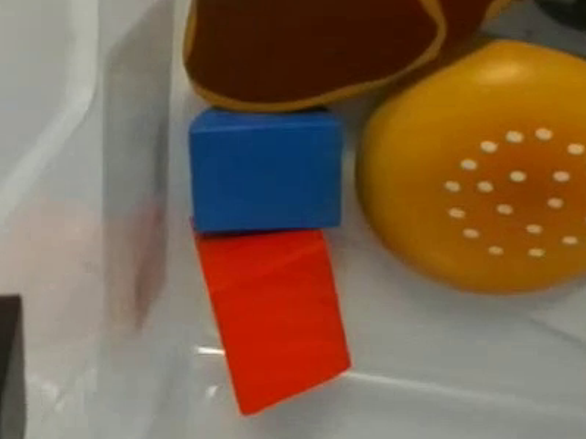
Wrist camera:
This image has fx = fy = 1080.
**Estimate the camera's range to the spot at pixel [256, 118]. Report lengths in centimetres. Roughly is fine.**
Around 26 centimeters

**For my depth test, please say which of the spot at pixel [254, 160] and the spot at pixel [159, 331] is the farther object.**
The spot at pixel [159, 331]

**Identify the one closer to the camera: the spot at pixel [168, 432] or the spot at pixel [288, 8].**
The spot at pixel [288, 8]

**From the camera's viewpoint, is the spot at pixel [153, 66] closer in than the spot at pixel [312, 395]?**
Yes

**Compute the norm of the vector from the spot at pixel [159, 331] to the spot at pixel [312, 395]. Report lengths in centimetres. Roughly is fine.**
Around 5 centimeters

